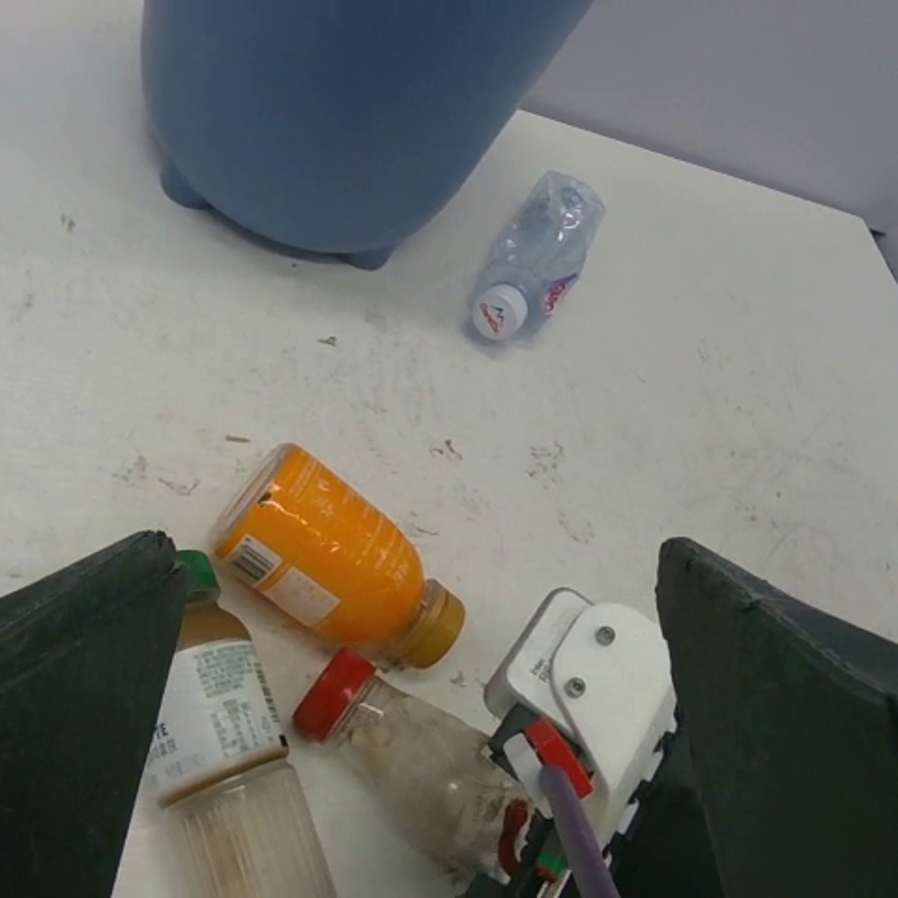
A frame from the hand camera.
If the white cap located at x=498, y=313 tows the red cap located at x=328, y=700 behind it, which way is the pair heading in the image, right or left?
right
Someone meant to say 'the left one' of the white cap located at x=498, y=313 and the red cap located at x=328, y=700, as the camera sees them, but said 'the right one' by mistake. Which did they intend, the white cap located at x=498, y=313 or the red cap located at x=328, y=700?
the red cap
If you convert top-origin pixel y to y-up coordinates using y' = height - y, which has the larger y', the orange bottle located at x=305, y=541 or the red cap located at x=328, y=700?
the orange bottle
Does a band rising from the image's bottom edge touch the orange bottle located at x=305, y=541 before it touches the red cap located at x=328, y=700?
no
